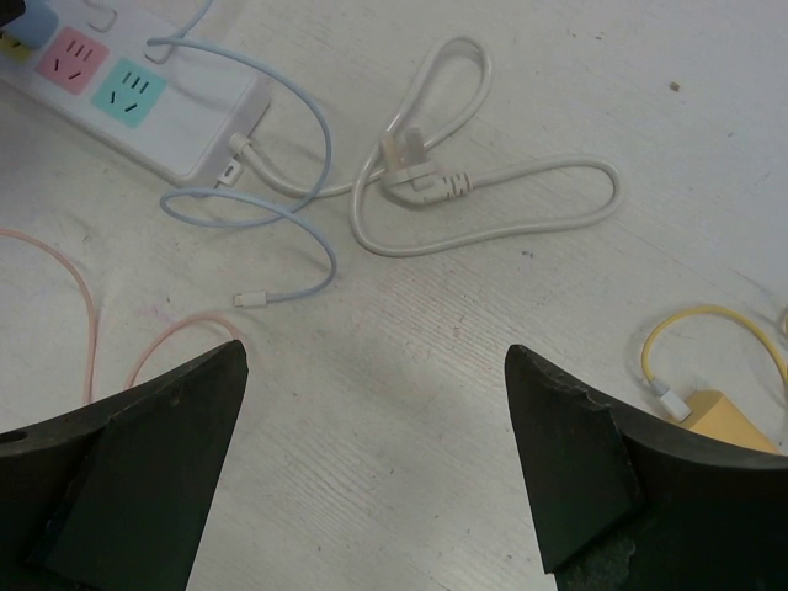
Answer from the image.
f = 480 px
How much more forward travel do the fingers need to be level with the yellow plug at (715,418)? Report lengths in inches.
Looks like 1.1 inches.
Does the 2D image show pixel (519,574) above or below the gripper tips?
In the 2D image, pixel (519,574) is below the gripper tips.
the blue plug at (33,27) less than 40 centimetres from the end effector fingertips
yes
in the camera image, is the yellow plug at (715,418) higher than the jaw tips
No.
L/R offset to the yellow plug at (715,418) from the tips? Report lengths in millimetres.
Just about 171 millimetres right.
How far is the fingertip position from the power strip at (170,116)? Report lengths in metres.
Around 0.213 metres to the power strip at (170,116).
